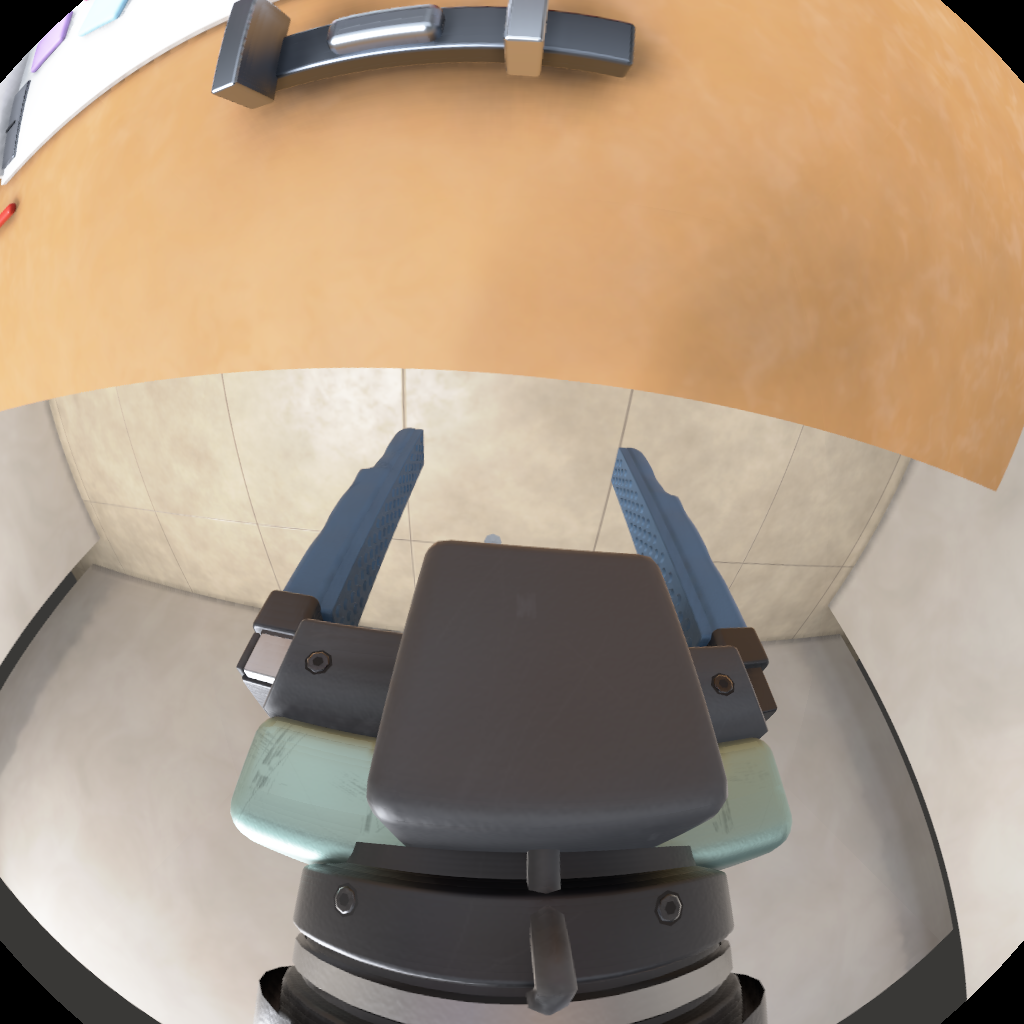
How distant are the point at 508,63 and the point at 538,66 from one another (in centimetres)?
1.2

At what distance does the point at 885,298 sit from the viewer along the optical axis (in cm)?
15.0

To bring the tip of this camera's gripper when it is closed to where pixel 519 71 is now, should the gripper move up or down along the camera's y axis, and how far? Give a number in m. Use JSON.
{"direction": "up", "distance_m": 0.150}

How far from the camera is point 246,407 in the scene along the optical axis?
3.331ft

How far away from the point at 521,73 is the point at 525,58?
0.01m

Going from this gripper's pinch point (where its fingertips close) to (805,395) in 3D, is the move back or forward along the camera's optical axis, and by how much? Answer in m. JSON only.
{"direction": "forward", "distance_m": 0.028}

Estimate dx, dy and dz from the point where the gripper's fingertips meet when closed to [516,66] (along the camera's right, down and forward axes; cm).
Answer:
(-0.2, -14.8, -8.1)

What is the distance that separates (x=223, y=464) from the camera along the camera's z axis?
112.6 cm

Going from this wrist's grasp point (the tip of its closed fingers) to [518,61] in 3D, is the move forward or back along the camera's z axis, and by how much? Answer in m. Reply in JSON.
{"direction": "back", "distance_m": 0.085}

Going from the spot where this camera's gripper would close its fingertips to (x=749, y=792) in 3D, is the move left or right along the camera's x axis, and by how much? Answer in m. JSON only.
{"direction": "right", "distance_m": 0.031}

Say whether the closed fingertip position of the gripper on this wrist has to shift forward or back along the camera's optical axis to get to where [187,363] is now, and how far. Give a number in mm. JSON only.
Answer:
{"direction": "forward", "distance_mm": 20}

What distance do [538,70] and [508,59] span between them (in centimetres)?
1.5

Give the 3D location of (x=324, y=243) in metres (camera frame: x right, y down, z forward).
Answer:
(-0.095, -0.136, 0.157)

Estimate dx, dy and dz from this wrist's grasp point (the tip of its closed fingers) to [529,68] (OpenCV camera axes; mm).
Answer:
(3, -148, -80)

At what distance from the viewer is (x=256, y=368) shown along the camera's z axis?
7.60 inches

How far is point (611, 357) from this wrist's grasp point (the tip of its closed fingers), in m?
0.08

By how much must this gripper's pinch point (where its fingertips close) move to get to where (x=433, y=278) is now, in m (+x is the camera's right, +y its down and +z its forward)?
(-0.042, -0.089, 0.004)

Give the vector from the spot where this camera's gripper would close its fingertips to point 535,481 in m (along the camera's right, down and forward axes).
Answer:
(0.064, -0.064, 0.988)

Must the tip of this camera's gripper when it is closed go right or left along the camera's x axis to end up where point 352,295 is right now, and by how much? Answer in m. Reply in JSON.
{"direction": "left", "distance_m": 0.085}

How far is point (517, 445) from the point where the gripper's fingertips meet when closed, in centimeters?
93.8
